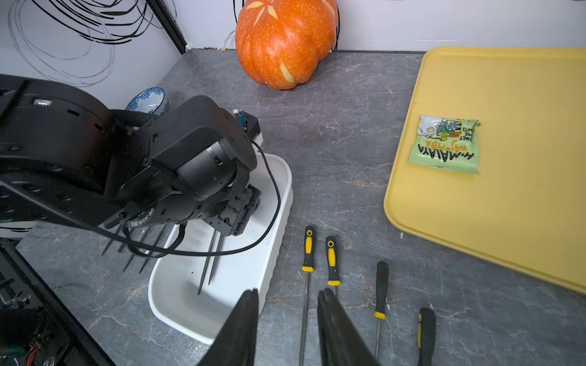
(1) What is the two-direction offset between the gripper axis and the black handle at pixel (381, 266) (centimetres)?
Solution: right by 12.2 cm; down by 12.2 cm
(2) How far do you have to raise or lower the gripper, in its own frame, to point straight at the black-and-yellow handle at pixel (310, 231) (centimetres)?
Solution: down by 11.6 cm
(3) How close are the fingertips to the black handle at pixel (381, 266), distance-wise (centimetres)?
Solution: 21.7 cm
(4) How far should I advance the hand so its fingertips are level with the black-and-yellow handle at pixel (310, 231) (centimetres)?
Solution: 18.8 cm
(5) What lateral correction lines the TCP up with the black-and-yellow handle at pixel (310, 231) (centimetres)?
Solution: right by 3.3 cm
